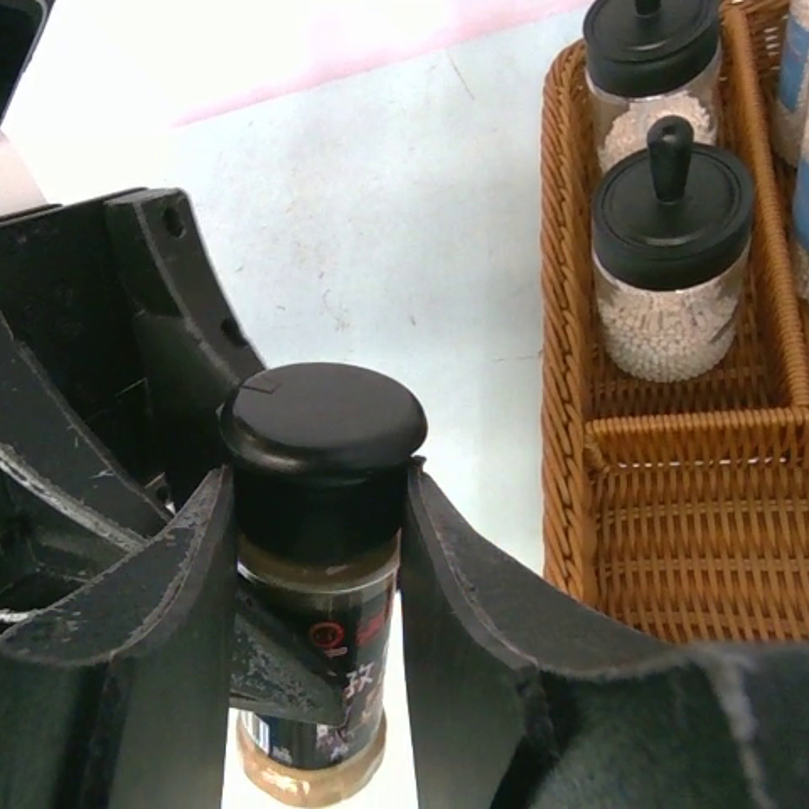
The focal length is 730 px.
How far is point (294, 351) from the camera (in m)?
0.503
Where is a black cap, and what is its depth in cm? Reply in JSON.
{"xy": [673, 203], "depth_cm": 29.3}
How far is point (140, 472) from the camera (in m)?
0.198
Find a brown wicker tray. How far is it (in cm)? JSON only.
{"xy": [792, 498], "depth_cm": 32.6}
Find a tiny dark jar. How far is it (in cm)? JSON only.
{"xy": [321, 422], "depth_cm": 13.8}
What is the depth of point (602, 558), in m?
0.344
